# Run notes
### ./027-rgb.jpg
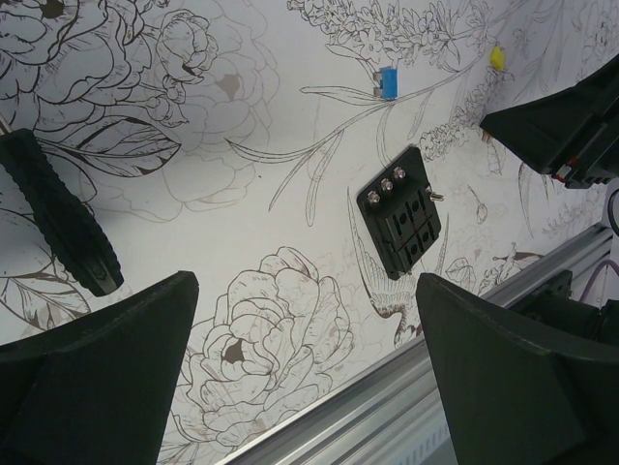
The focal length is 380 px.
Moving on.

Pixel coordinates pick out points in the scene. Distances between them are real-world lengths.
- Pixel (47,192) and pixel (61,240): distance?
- 2.0 cm.
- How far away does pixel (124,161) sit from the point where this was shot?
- 17.2 cm.
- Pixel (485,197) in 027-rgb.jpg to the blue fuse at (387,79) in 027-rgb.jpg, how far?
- 18.5 cm.
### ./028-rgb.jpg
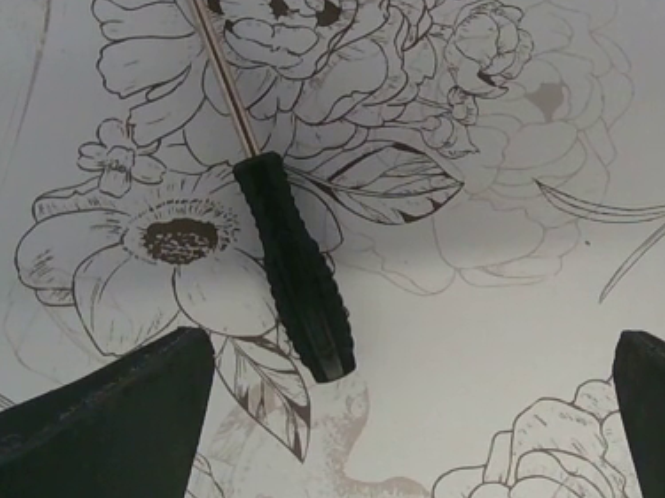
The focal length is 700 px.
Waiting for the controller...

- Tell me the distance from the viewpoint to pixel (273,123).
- 22.8 cm.
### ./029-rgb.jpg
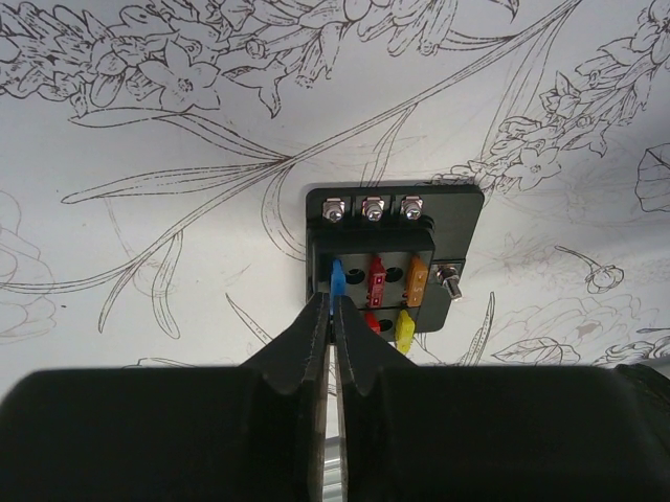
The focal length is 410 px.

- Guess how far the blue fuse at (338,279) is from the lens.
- 14.8 cm.
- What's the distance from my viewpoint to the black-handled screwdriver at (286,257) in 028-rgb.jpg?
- 21.6 cm.
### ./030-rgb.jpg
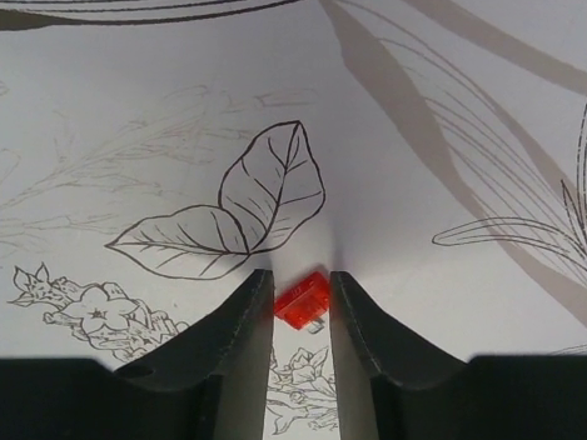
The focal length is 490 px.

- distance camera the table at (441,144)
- 13.4 cm.
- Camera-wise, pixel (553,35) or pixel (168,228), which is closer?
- Pixel (553,35).
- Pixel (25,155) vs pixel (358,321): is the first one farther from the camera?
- Yes.
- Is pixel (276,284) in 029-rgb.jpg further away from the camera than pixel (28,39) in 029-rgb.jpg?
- Yes.
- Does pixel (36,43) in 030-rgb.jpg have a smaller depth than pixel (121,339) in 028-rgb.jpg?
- Yes.
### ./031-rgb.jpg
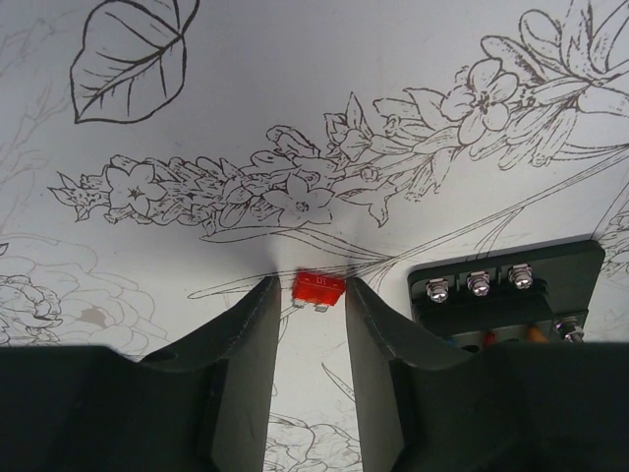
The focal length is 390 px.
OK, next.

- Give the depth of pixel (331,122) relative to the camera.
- 11.0 cm.
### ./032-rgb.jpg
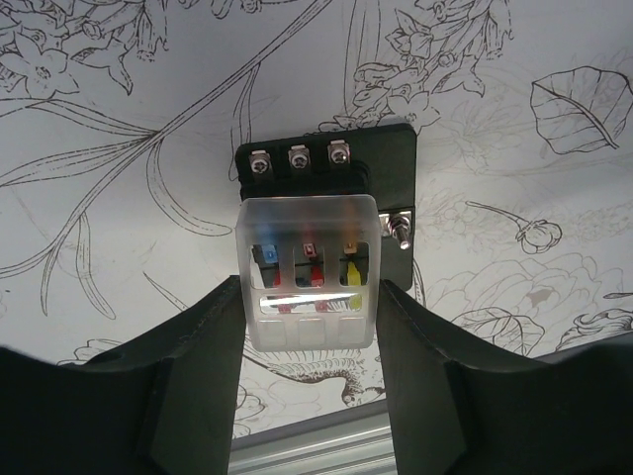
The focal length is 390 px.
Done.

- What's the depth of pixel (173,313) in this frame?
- 20.4 cm.
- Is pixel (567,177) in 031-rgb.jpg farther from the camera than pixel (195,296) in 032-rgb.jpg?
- No.
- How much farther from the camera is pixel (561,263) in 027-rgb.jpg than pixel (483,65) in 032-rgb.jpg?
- 40.3 cm.
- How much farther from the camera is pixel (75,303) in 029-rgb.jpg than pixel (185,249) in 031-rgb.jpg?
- 3.7 cm.
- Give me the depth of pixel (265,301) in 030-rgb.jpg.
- 14.8 cm.
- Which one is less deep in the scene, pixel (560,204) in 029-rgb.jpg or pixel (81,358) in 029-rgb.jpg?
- Pixel (560,204) in 029-rgb.jpg.
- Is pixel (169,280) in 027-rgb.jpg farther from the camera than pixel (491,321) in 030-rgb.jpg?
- No.
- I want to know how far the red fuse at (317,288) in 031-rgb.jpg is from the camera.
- 14.8 cm.
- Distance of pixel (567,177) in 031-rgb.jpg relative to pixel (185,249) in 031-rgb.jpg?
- 13.2 cm.
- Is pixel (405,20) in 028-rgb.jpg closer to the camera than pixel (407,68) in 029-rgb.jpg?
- No.
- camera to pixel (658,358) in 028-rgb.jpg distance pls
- 11.7 cm.
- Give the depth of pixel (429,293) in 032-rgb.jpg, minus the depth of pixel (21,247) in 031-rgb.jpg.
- 6.4 cm.
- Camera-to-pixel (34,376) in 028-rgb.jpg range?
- 23.2 cm.
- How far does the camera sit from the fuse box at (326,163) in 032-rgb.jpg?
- 15.1 cm.
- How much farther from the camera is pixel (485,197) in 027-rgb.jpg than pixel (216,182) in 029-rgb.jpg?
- 23.0 cm.
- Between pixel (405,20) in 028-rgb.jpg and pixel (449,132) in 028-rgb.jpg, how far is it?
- 3.9 cm.
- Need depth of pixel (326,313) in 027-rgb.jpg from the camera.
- 27.4 cm.
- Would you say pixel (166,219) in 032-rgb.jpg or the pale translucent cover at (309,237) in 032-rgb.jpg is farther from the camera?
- Pixel (166,219) in 032-rgb.jpg.
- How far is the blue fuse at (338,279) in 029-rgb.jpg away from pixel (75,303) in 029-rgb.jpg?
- 11.9 cm.
